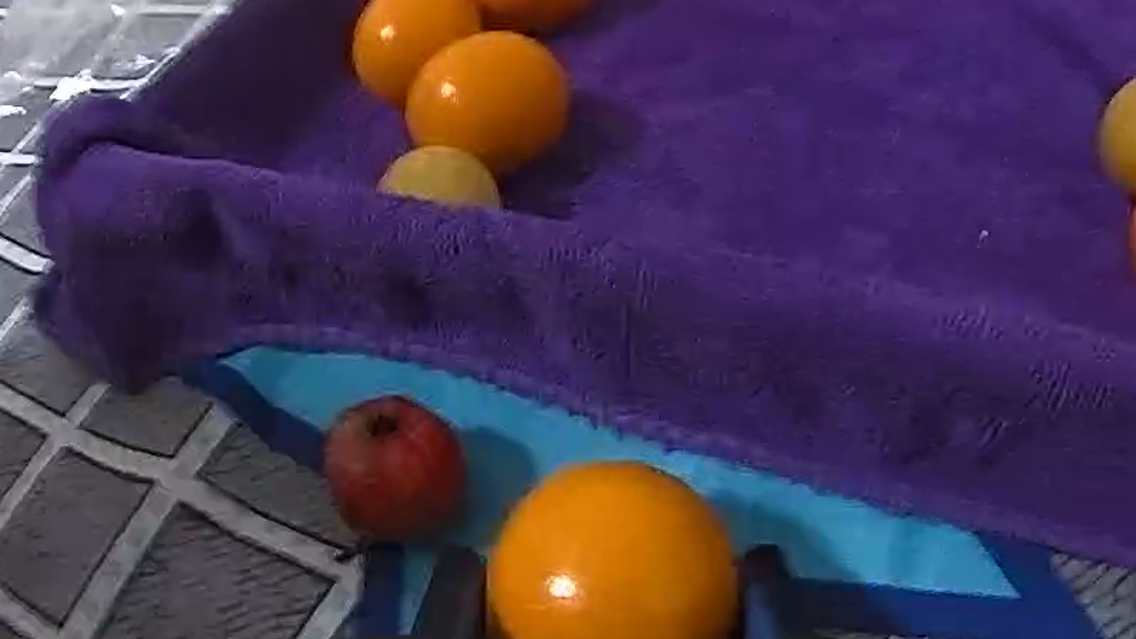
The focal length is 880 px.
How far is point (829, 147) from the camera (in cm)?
17.8
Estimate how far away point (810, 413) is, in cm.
12.1
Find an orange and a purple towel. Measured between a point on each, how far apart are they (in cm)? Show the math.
Orange: pixel (611, 574), depth ~ 10.2 cm
Purple towel: pixel (824, 234), depth ~ 16.2 cm
Difference in the image plane ~ 6.3 cm
Depth difference = 16.2 - 10.2 = 6.0 cm
Total distance = sqrt(difference in the image plane**2 + depth difference**2) = sqrt(6.3**2 + 6.0**2) = 8.7 cm
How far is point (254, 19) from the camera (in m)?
0.200
